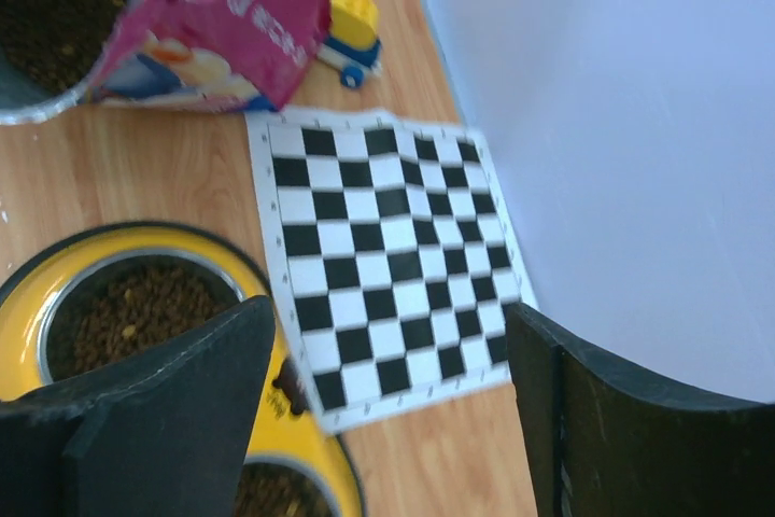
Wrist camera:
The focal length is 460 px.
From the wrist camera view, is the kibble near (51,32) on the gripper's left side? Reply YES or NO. YES
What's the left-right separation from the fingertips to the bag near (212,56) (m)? Around 0.132 metres left.
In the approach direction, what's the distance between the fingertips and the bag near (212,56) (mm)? That'd be 233 millimetres.
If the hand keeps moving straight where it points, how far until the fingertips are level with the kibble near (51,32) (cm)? The kibble near (51,32): 27.0 centimetres.
